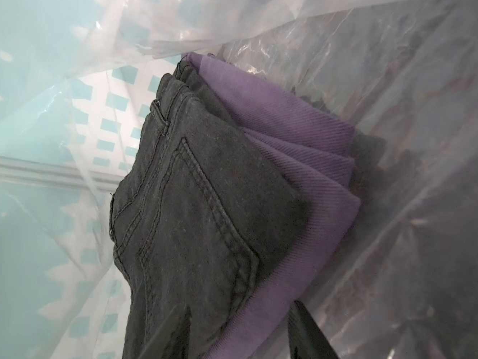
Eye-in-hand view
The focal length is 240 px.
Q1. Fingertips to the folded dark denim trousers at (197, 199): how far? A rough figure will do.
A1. 8 cm

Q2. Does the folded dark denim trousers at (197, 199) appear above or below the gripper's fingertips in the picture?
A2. above

